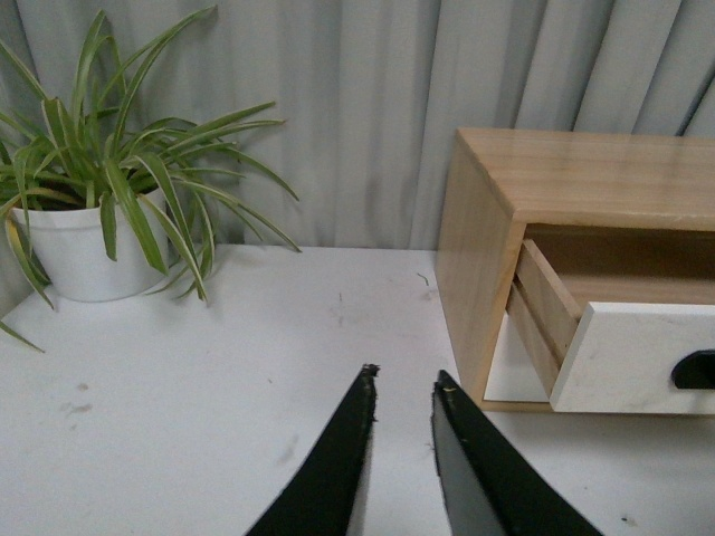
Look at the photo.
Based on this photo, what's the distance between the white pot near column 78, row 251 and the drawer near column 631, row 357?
0.554 metres.
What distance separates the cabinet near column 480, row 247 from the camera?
0.410 metres.
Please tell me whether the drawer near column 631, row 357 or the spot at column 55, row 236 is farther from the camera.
The spot at column 55, row 236.
